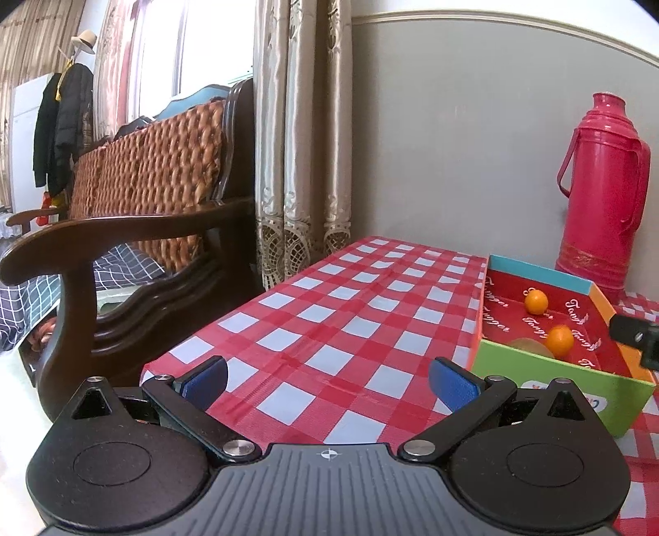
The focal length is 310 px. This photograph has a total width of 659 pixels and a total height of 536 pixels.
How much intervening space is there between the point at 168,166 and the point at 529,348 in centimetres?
93.4

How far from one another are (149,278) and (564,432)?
833mm

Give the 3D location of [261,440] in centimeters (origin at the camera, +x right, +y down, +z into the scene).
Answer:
(-4.4, 10.1, 17.9)

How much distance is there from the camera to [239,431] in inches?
7.22

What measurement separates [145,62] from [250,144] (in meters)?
1.28

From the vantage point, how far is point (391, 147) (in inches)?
24.60

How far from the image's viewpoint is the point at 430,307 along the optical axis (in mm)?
358

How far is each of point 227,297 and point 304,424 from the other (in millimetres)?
587

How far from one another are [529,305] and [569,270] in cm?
17.5

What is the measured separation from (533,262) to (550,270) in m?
0.24

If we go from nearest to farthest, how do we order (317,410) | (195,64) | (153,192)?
(317,410)
(153,192)
(195,64)

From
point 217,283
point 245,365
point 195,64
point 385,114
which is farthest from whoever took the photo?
point 195,64

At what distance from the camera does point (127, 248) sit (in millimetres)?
845

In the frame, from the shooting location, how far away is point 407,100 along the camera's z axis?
22.37 inches

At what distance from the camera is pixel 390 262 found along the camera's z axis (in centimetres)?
50.4

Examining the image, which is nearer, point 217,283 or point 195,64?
point 217,283

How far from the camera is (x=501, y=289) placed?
379 millimetres

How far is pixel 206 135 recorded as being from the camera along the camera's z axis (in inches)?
26.93

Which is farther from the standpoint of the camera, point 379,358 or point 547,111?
point 547,111

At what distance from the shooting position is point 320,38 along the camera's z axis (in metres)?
0.51

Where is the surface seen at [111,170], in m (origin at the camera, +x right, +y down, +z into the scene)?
(-0.947, -0.496, 1.024)

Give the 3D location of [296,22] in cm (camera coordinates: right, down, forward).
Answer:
(-6.8, -54.7, 46.4)

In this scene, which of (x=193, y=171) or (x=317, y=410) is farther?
(x=193, y=171)
